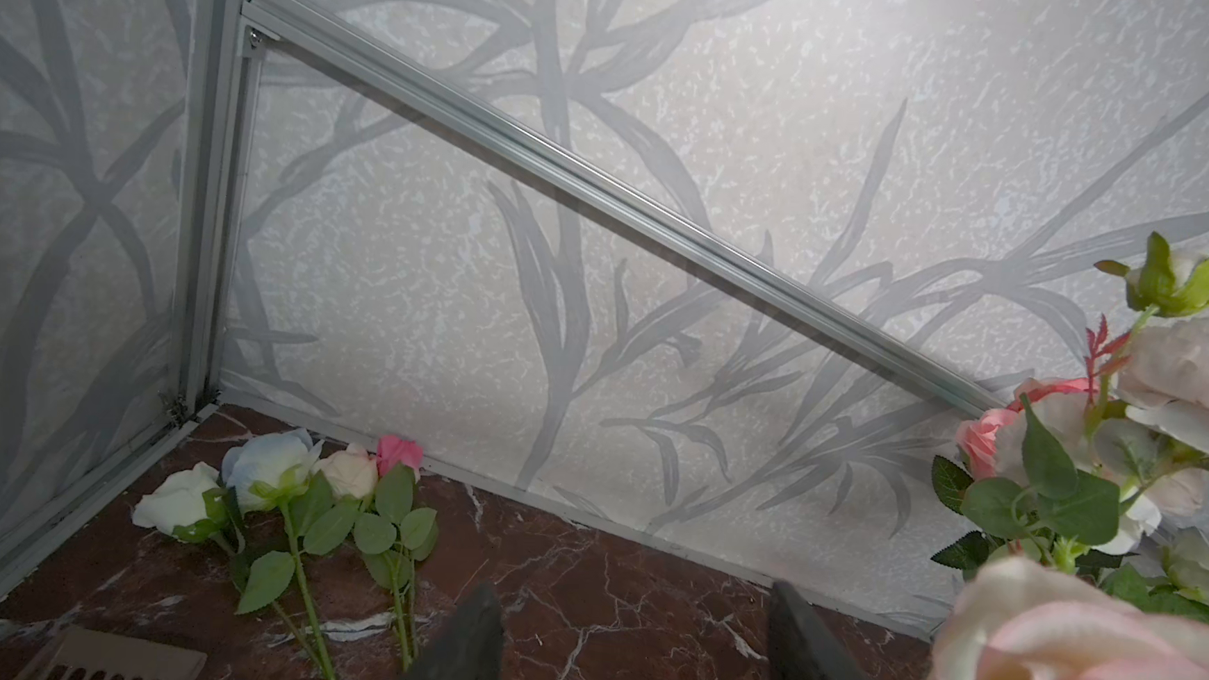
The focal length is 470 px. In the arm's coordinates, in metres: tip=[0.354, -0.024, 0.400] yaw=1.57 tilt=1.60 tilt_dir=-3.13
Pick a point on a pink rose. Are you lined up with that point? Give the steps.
Pink rose: pixel (1063, 678)
Going straight down, the gripper lands: below the picture
Gap right in the picture: about 0.079 m
Gap up in the picture: about -0.007 m (measured parallel to the ground, though from here the point appears above the landing spot)
Picture right, in the arm's axes = (cos(yaw), sin(yaw)) = (cos(1.57), sin(1.57)) = (0.001, 1.000)
Picture up, in the arm's axes = (-sin(yaw), cos(yaw)) = (-1.000, 0.001)
Move = gap right * picture right + gap up * picture up = 0.079 * (0.001, 1.000) + (-0.007) * (-1.000, 0.001) = (0.007, 0.079) m
Goal = tip + move = (0.354, -0.024) + (0.007, 0.079) = (0.361, 0.055) m
Length of the move = sqrt(0.007^2 + 0.079^2) = 0.079 m
Lined up (within 0.02 m)? 0.079 >= 0.02, so no
